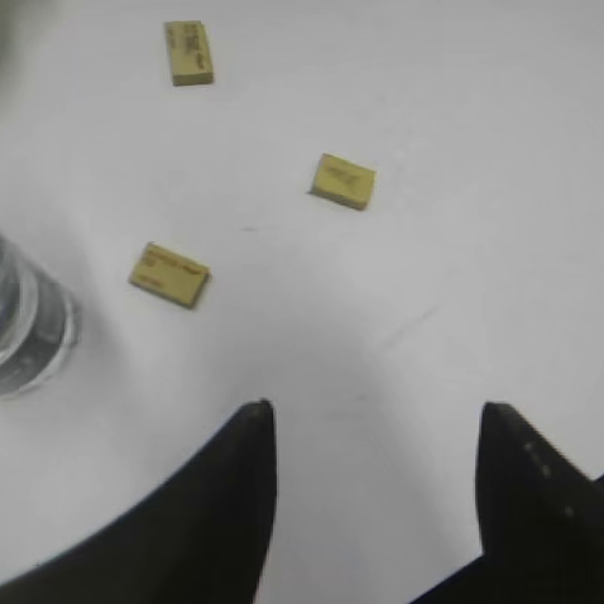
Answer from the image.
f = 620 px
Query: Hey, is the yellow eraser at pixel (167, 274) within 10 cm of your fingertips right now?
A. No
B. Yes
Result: A. No
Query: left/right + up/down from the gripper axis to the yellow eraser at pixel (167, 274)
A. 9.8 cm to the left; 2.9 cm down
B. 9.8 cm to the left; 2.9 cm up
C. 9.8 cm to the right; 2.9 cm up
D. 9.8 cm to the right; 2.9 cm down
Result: A. 9.8 cm to the left; 2.9 cm down
